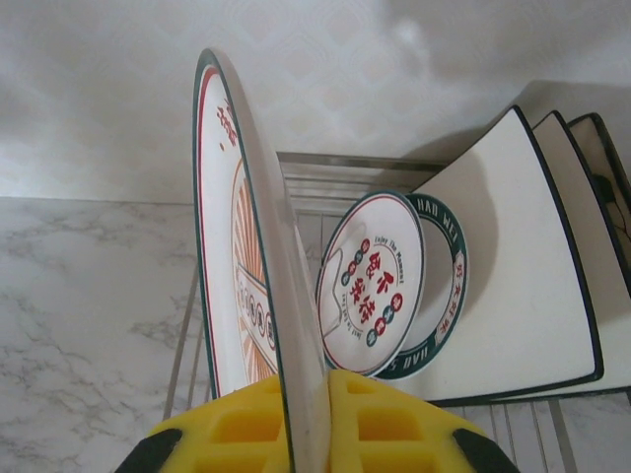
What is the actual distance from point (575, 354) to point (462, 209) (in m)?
0.158

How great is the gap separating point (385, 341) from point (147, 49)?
1.010ft

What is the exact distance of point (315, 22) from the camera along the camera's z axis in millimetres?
282

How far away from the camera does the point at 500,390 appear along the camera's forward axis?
27.5 cm

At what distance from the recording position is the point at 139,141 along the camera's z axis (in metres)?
0.403

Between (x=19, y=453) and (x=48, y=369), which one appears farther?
(x=48, y=369)

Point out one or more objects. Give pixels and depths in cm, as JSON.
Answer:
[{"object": "plate", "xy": [233, 246], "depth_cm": 17.1}]

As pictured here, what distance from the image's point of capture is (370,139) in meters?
0.396

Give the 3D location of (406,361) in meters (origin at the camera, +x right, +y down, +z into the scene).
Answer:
(0.080, 0.106, 0.339)

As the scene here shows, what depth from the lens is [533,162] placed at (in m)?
0.298

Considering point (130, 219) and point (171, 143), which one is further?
point (130, 219)

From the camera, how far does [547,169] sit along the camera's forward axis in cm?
28.5

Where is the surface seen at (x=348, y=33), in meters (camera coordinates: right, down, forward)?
(0.025, -0.155, 0.289)

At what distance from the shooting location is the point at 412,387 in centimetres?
34.9

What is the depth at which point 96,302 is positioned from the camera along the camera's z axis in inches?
17.58

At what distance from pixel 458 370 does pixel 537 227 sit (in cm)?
12.8

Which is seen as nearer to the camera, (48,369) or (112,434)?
(112,434)

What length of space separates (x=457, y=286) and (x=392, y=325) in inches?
2.50
